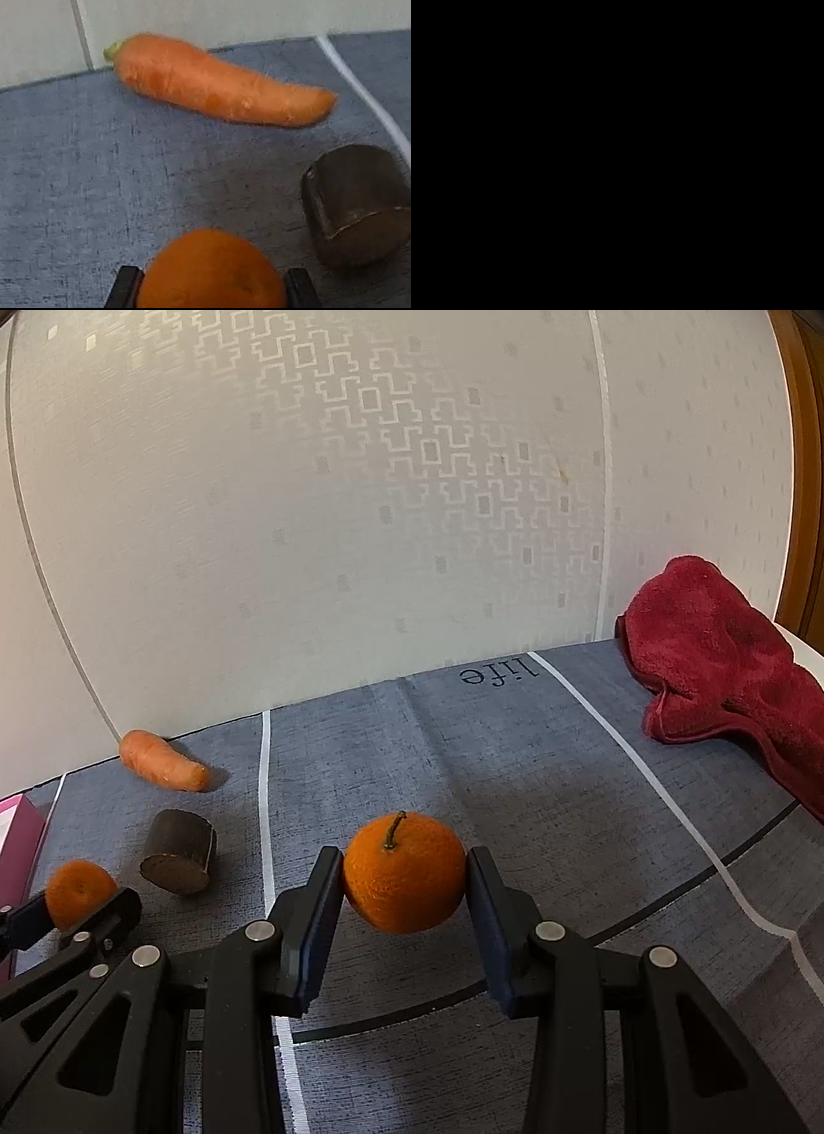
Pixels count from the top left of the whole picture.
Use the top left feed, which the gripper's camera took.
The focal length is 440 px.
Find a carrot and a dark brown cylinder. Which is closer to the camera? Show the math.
Carrot: pixel (222, 87), depth ≈ 17.9 cm
Dark brown cylinder: pixel (358, 216), depth ≈ 11.9 cm
Depths: 11.9 < 17.9
Closer: dark brown cylinder
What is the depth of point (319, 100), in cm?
16.8
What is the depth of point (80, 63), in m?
0.22
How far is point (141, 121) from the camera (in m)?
0.20
